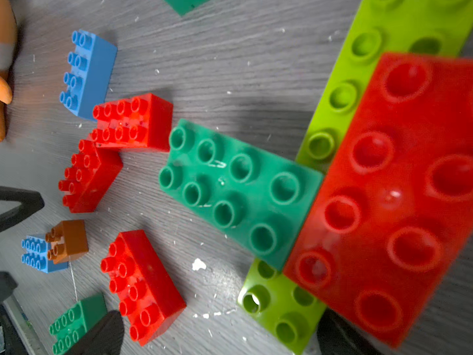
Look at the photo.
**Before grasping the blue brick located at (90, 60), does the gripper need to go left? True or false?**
true

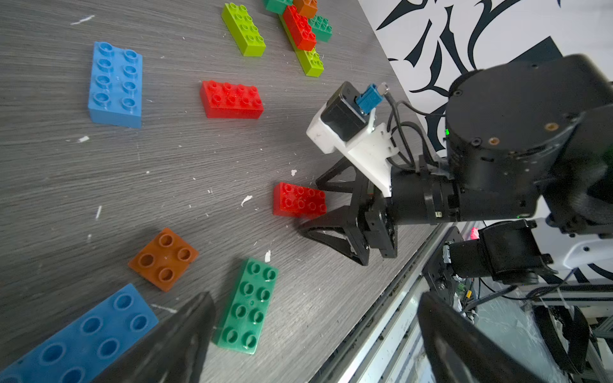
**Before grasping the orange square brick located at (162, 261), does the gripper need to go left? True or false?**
true

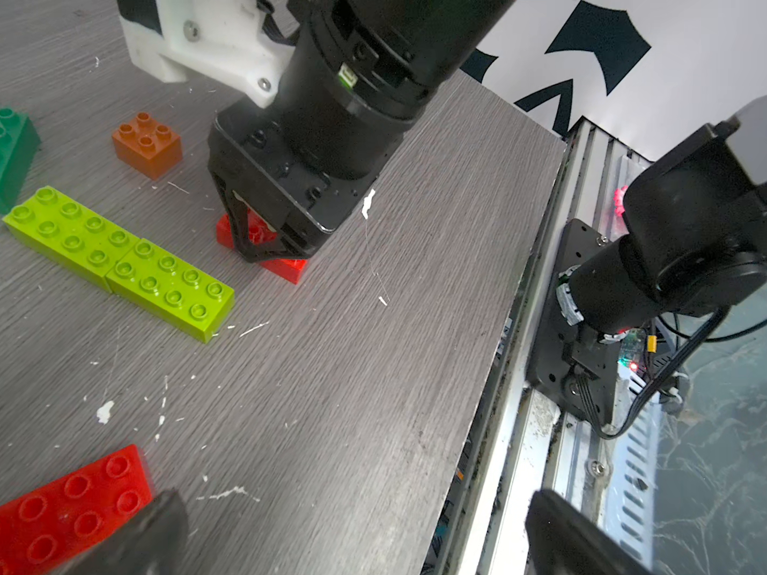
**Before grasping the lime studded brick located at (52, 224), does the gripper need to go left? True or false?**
true

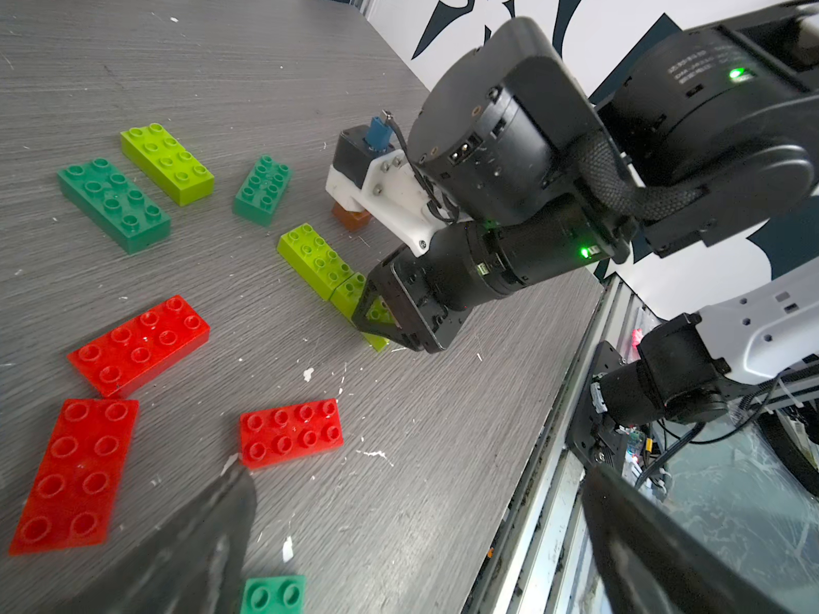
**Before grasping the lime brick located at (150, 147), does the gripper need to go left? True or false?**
true

